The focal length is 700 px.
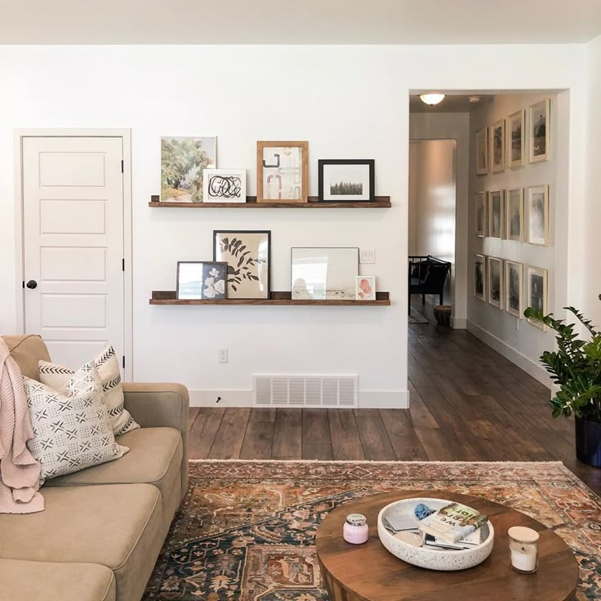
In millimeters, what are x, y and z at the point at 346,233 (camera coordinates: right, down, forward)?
(334, -482, 5086)

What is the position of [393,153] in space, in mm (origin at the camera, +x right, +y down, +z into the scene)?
(669, -1049, 5031)

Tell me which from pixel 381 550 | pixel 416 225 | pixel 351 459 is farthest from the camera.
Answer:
pixel 416 225

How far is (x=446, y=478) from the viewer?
3.72 m

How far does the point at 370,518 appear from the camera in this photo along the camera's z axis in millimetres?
2361

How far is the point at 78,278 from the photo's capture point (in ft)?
17.0

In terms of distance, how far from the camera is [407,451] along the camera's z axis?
13.8ft

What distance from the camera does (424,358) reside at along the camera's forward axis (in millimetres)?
6938

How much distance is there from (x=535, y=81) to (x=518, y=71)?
135 millimetres

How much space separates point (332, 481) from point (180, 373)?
190cm

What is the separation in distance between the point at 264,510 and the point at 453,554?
1.44 meters

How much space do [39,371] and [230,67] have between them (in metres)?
2.92

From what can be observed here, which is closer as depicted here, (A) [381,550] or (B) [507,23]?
(A) [381,550]

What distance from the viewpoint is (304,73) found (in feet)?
16.4

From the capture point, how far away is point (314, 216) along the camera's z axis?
5082 millimetres

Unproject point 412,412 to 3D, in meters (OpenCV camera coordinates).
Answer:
(0.81, 0.81, 5.05)

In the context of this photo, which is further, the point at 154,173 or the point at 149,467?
the point at 154,173

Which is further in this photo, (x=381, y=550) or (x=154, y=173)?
(x=154, y=173)

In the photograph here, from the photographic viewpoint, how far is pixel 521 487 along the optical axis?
358 cm

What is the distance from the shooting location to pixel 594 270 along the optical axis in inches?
192

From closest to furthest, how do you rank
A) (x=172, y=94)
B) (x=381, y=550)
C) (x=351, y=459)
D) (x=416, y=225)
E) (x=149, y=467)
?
(x=381, y=550)
(x=149, y=467)
(x=351, y=459)
(x=172, y=94)
(x=416, y=225)

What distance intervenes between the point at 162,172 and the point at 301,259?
46.2 inches

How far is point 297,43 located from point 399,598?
13.2 ft
